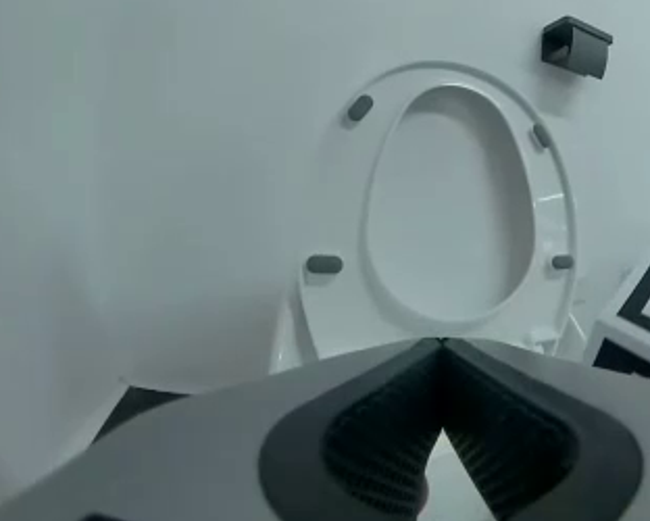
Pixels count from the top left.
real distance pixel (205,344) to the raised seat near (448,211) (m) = 0.644
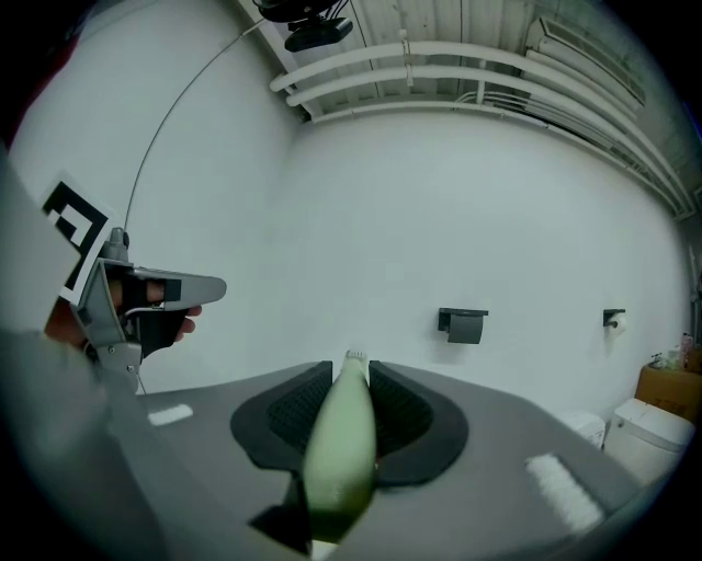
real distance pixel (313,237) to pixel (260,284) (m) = 0.440
